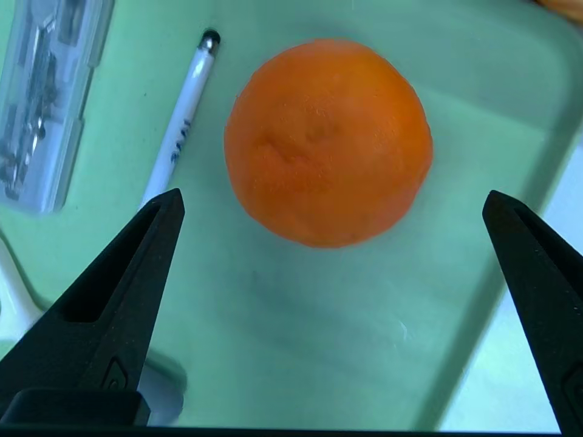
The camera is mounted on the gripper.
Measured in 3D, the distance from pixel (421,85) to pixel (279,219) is 10.1 centimetres.
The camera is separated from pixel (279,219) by 13.4 centimetres.
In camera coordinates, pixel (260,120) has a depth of 12.5 centimetres.
